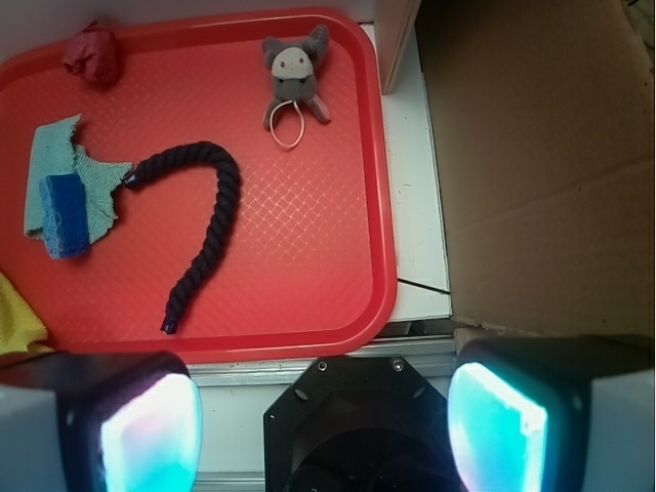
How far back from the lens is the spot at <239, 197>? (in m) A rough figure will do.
The spot at <239, 197> sits about 0.30 m away.

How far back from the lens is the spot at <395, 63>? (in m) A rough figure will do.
The spot at <395, 63> sits about 0.26 m away.

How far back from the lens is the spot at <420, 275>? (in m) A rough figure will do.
The spot at <420, 275> sits about 0.30 m away.

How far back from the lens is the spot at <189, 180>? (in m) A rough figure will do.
The spot at <189, 180> sits about 0.30 m away.

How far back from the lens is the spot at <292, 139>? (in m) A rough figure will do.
The spot at <292, 139> sits about 0.30 m away.

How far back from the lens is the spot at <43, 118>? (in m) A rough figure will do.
The spot at <43, 118> sits about 0.31 m away.

